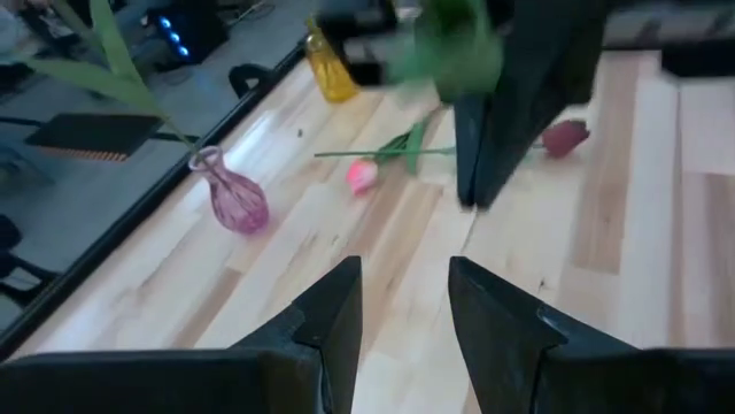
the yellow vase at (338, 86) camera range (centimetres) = 59.5
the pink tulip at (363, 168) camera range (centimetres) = 44.3
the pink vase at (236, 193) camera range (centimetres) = 41.7
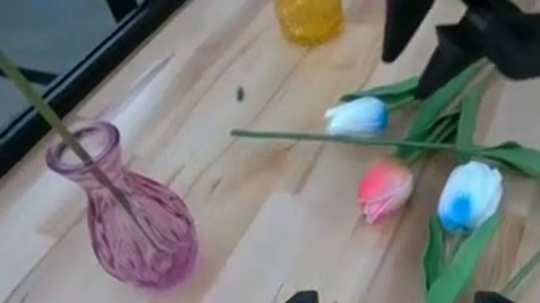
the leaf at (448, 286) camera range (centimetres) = 29.7
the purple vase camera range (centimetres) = 29.9
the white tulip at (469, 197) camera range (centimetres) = 31.8
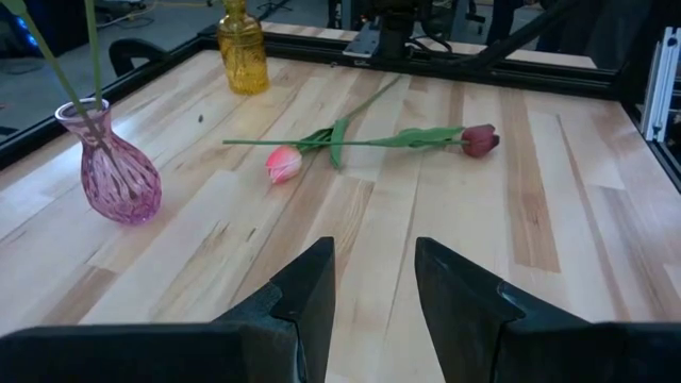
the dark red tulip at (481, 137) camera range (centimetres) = 39.9
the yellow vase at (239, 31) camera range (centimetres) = 47.5
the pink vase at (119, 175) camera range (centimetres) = 28.8
